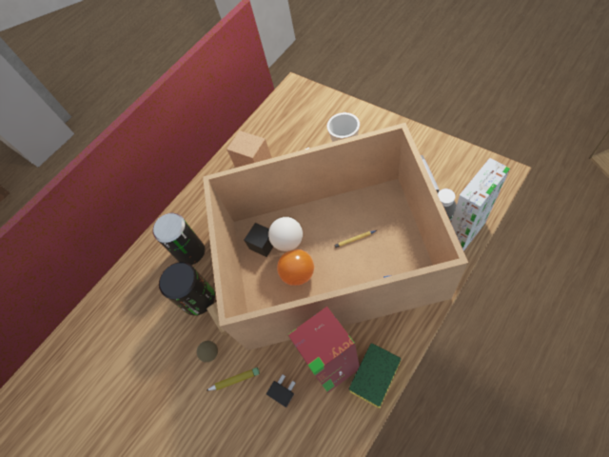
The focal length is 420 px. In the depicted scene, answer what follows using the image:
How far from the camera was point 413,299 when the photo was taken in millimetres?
759

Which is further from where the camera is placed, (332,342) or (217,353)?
(217,353)

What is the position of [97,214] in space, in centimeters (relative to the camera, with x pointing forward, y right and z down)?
(97.3, -47.4, -3.2)

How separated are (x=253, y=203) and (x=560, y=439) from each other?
4.442ft

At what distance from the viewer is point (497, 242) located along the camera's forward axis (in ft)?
5.931

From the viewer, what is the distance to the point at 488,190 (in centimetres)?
69.3

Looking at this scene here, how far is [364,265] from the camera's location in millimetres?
860

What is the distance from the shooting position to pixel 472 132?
6.873 ft

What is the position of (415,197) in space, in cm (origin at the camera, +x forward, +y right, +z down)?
(83.8, 21.9, -6.1)

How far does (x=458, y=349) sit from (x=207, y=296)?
1155 mm

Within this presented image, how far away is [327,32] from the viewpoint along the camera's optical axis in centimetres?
261.0

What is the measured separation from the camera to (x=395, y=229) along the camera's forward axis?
887 millimetres

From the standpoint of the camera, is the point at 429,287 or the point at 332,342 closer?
the point at 332,342

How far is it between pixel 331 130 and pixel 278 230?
0.947ft

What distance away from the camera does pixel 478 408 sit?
1.522m

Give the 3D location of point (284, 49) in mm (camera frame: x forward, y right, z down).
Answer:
(2575, -118, -1087)

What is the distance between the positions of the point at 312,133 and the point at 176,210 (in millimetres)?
377

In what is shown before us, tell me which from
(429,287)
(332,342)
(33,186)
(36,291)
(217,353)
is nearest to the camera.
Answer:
(332,342)

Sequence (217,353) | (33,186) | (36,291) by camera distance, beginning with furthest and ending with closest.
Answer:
(33,186) > (36,291) > (217,353)

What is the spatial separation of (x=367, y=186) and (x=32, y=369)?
0.795 meters

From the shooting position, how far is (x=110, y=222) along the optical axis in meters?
1.016

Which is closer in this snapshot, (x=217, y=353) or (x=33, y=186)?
(x=217, y=353)

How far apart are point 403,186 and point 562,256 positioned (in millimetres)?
1198
